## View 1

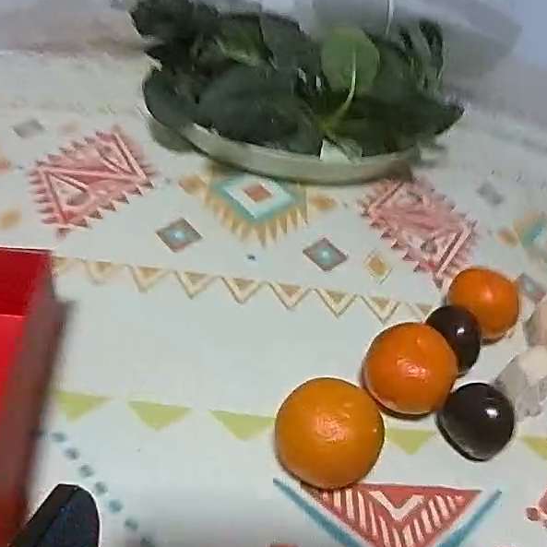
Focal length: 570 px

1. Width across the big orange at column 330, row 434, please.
3.5 cm
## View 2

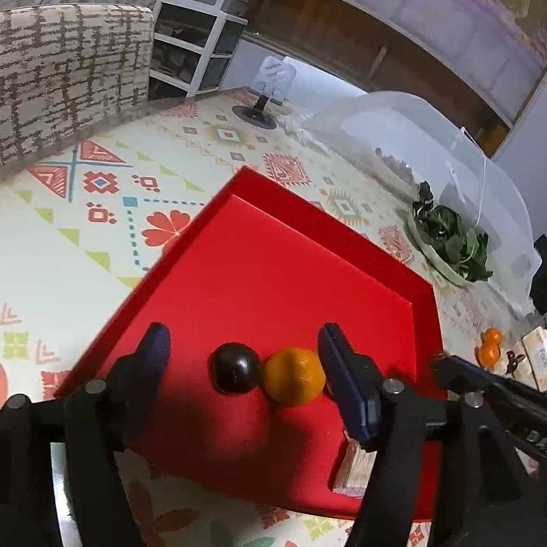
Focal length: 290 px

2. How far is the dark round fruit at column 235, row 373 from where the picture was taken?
13.4 cm
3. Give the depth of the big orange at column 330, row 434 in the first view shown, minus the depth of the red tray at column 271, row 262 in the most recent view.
-6.7 cm
